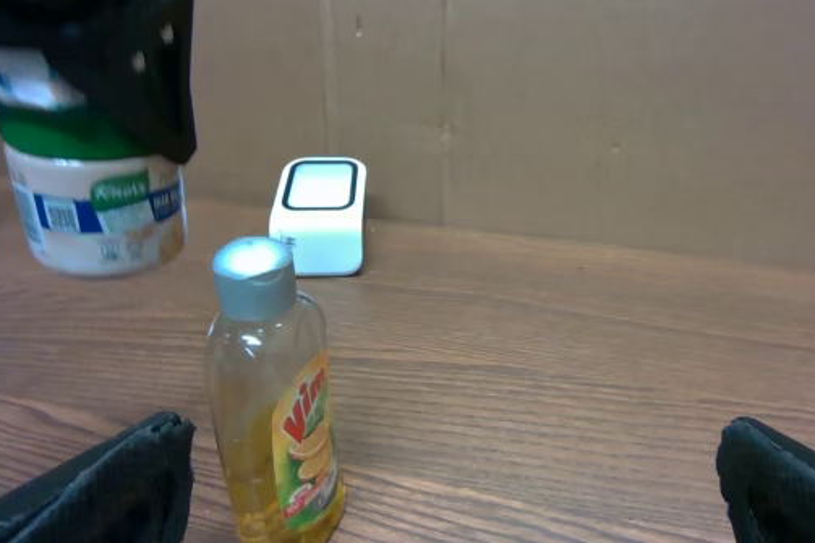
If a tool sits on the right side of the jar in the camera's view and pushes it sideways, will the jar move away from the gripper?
Yes
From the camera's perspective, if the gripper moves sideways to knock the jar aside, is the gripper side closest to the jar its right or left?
Left
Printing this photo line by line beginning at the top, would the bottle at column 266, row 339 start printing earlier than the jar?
No
